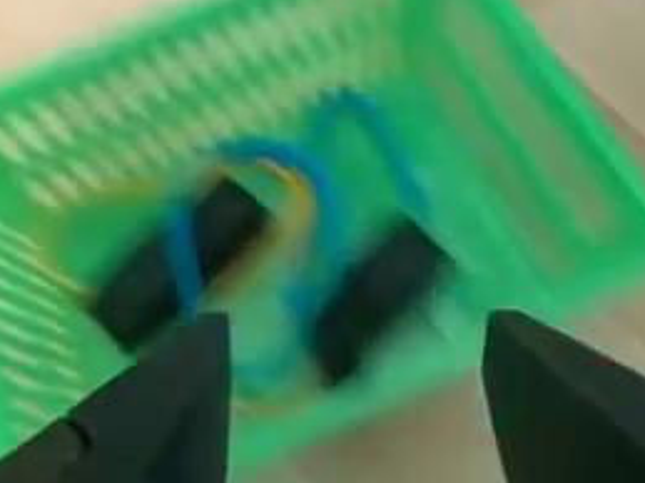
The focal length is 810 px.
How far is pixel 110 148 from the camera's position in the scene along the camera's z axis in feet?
0.757

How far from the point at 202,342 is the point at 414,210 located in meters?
0.157

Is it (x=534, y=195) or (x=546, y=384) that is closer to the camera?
(x=546, y=384)

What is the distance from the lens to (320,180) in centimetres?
24.3

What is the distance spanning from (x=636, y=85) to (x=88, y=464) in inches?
9.34

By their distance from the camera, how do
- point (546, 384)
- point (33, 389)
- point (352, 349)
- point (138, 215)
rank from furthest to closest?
1. point (138, 215)
2. point (352, 349)
3. point (33, 389)
4. point (546, 384)

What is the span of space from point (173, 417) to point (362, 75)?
0.631 feet

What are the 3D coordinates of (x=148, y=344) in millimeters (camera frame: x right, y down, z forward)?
(-48, 28, 224)

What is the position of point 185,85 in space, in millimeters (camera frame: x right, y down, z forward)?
(-39, -44, 225)

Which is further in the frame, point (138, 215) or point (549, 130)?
point (138, 215)

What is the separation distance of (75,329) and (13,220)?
0.036m

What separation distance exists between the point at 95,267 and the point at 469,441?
11.8 cm

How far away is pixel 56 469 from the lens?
64 millimetres

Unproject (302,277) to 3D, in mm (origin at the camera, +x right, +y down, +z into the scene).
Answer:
(-6, 10, 235)

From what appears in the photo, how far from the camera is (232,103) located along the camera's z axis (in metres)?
0.238

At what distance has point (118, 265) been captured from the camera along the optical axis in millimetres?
223

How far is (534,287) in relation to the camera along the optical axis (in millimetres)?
230

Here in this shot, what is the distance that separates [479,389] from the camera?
0.734ft

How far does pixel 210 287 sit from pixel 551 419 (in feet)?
0.495

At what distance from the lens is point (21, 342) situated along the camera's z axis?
0.644 ft

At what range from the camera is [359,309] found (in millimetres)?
215

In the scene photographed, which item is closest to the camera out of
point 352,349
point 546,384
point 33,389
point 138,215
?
point 546,384
